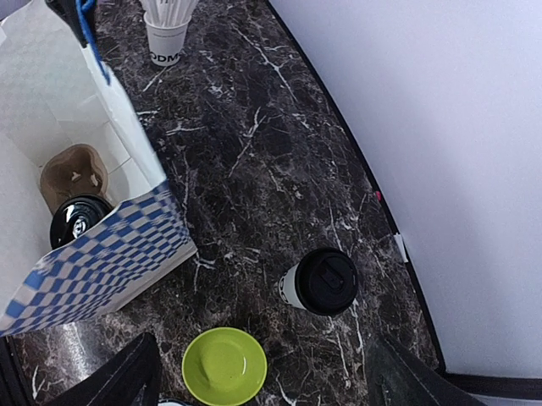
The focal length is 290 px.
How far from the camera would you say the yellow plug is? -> yellow plug not visible
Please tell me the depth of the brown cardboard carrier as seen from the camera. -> 36.8 cm
